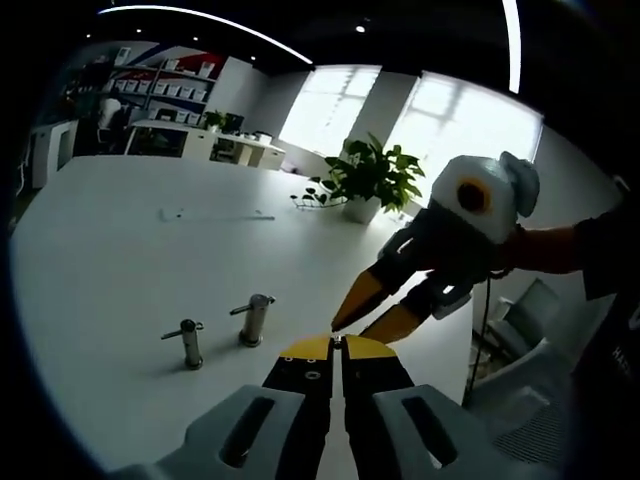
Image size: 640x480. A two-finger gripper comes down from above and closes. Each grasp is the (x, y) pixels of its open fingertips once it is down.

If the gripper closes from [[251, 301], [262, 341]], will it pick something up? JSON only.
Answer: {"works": true}

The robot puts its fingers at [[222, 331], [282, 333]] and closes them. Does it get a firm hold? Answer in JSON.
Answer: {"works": false, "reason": "blocked"}

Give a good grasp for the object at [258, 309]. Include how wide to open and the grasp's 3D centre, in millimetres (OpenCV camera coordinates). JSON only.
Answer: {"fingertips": [[247, 298], [257, 345]], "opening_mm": 65, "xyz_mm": [-84, 79, 197]}

